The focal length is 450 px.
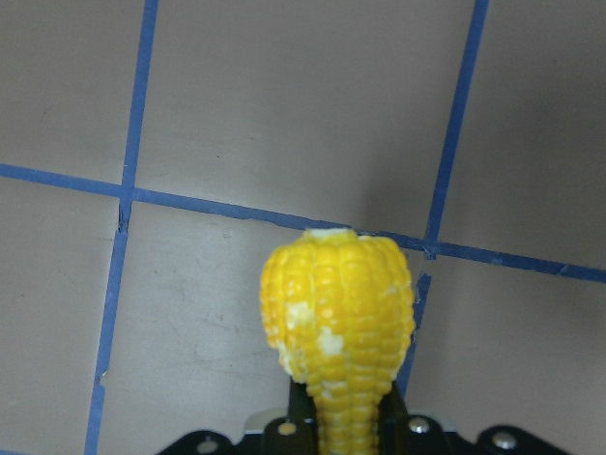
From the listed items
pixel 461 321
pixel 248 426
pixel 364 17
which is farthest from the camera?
pixel 461 321

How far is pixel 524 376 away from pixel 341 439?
0.928ft

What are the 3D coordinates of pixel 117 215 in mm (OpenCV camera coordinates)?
(-144, -9, 348)

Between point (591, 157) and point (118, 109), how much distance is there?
0.359m

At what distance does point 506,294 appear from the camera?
34.7 centimetres

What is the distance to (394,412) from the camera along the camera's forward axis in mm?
126

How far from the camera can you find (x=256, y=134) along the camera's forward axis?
0.340 meters

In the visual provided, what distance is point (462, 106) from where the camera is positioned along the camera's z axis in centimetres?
33.4

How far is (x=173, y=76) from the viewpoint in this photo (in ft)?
1.104

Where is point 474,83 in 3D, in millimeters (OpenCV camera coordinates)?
(127, -107, 332)

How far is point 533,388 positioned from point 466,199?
0.162 metres

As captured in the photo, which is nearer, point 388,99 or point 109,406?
point 388,99

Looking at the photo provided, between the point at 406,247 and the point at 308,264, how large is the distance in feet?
0.735

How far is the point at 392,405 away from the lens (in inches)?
5.08

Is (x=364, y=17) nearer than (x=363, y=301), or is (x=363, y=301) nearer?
(x=363, y=301)

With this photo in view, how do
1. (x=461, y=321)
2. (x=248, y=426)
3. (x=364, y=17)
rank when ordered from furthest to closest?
(x=461, y=321)
(x=364, y=17)
(x=248, y=426)

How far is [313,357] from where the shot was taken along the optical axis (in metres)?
0.131

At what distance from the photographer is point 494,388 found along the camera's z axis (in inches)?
14.01

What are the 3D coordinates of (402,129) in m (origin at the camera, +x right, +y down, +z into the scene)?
(0.075, -0.073, 0.337)

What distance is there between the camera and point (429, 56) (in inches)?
13.01

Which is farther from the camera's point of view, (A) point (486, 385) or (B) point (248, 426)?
(A) point (486, 385)

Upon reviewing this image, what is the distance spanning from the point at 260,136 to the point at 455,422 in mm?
275

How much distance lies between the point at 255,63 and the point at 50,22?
156 mm
